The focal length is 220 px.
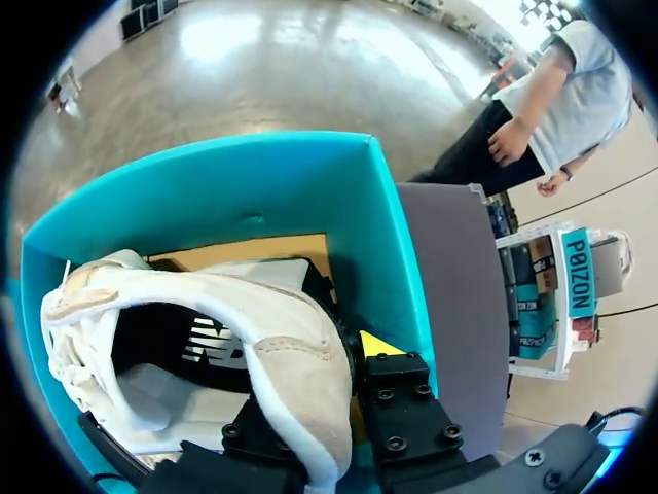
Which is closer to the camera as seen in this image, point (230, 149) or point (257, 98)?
point (230, 149)

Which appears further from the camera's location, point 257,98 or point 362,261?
point 257,98

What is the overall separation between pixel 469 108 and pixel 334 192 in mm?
3000

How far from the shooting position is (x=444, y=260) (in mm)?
289

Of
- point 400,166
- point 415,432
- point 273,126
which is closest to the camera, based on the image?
point 415,432

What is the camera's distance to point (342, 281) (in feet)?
0.66

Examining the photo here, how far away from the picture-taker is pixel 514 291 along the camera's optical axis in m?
0.92

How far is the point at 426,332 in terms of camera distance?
0.326 ft

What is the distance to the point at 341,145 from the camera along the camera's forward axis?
0.11 m

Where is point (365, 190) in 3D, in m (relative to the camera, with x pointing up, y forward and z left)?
(0.038, 0.128, -0.013)

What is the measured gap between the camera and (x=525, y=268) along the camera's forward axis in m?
0.85

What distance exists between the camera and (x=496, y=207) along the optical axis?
3.553 ft

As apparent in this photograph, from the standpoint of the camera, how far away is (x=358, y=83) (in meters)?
1.44

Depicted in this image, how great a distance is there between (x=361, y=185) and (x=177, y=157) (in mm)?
111

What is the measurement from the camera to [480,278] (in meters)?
0.31

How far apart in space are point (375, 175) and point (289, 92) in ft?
5.39

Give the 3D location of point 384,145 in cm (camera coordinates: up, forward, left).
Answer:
(73.5, 133.7, -27.6)

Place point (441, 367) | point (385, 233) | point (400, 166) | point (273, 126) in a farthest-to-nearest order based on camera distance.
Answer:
point (400, 166), point (273, 126), point (441, 367), point (385, 233)

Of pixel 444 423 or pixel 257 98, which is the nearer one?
pixel 444 423

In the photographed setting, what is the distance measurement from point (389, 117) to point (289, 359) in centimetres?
178.4

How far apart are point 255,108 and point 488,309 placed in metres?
1.58

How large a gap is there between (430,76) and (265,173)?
118.21 inches

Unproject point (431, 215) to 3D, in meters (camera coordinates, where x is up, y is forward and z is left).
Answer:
(0.055, 0.298, -0.129)
